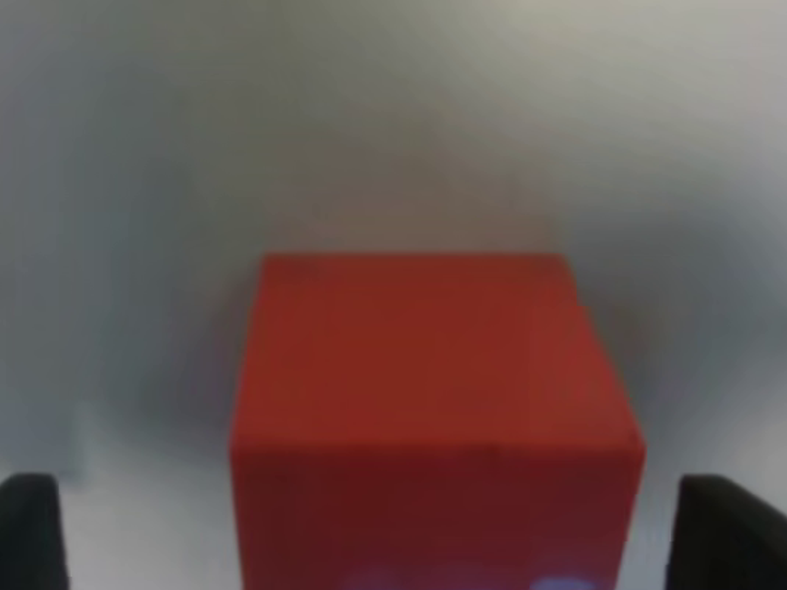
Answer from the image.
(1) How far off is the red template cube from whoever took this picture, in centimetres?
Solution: 9.7 cm
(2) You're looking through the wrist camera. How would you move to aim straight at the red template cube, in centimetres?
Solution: 0.6 cm right; 2.2 cm up
